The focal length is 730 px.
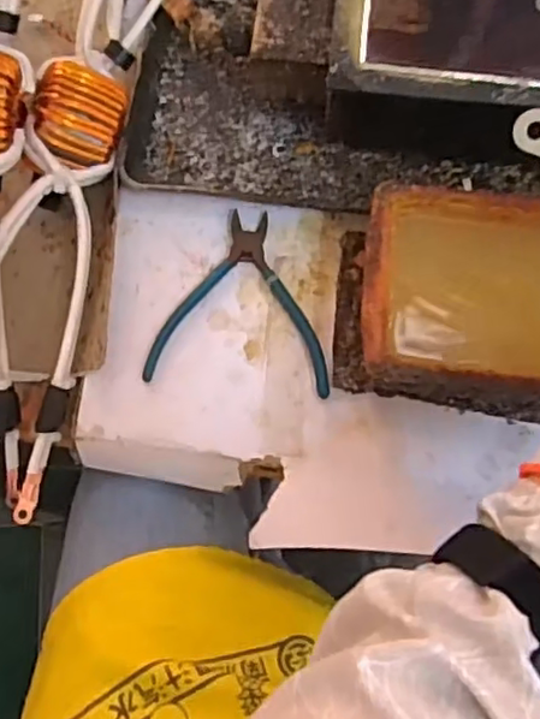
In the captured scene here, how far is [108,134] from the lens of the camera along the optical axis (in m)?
0.516

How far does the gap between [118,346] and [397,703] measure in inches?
12.56

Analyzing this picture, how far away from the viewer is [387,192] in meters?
0.478

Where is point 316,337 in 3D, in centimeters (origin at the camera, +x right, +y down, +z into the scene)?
(3.3, -1.6, 51.2)

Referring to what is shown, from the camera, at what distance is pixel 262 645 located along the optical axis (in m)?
0.485

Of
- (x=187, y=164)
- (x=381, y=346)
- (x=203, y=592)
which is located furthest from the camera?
(x=187, y=164)

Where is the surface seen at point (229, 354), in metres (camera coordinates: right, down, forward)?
(-0.029, -0.004, 0.516)

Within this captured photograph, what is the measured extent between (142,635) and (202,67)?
43.1 cm

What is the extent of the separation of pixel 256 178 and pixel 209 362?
0.489 feet

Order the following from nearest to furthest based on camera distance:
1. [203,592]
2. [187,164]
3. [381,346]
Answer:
[381,346] → [203,592] → [187,164]

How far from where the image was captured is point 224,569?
511 mm

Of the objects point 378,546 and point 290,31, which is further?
point 290,31

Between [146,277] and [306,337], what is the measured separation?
127mm

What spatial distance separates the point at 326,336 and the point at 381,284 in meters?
0.072

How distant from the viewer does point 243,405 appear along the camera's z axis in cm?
50.7

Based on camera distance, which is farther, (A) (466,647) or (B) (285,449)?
(B) (285,449)

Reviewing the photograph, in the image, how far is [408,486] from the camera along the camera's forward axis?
477mm

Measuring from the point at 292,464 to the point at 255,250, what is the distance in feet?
0.516

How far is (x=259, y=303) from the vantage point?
525mm

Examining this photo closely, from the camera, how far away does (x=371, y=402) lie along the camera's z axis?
0.506 metres

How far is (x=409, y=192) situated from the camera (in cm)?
47.9

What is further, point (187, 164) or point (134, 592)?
point (187, 164)

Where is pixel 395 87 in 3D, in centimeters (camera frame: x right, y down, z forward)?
(8.4, -18.4, 48.0)
